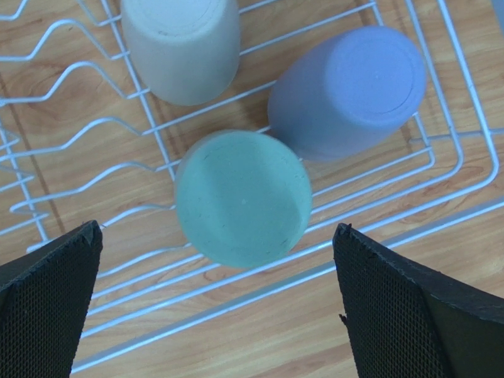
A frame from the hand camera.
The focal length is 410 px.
Which would be the incorrect pick if the instruction was 'take the one on the right in this view', the lavender plastic tumbler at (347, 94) or the green cup?

The green cup

If the left half of the photo were blacked out, could you still see the lavender plastic tumbler?

Yes

After turning the picture upside down, would the lavender plastic tumbler end up nearer the bottom edge than the green cup?

Yes

With y measured downward from the top of the image, whose center has the higher y number, the green cup or the lavender plastic tumbler?

The green cup

